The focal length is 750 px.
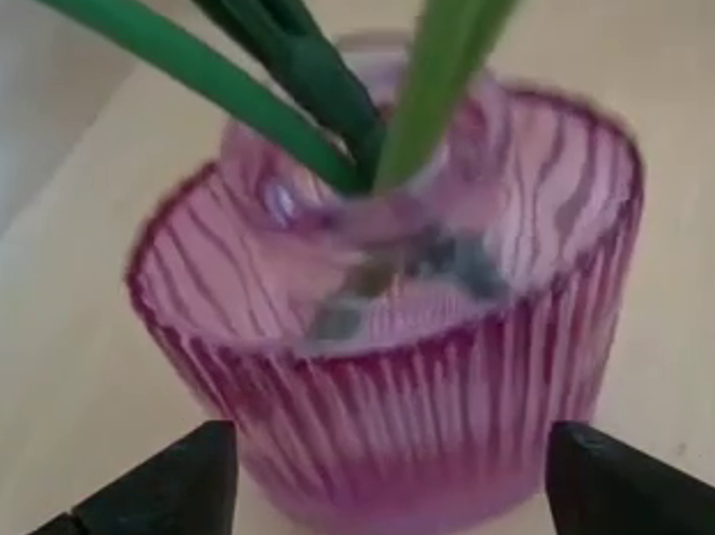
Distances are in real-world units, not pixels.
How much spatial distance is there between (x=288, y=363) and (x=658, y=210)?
0.112 m

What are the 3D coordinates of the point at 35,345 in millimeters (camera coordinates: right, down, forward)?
(-79, 19, 177)

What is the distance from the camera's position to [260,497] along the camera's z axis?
0.145m

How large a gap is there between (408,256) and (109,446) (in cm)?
8.9

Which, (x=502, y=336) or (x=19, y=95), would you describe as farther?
(x=19, y=95)

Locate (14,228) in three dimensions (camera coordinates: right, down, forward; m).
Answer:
(-0.096, -0.011, 0.203)

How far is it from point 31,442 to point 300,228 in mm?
96

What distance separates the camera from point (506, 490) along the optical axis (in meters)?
0.130

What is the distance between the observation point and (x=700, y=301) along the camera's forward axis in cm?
15.8

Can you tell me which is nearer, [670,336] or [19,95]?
[670,336]

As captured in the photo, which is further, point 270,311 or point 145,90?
point 145,90

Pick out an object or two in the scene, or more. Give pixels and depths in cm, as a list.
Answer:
- pink ribbed vase (398,354): 9.6 cm

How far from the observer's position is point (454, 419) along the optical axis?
10.7 cm

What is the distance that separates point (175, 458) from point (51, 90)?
189 mm

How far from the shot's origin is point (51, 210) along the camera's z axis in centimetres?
20.6

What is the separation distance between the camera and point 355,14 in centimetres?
23.7

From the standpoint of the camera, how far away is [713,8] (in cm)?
21.2

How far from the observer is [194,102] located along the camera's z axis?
0.224 meters
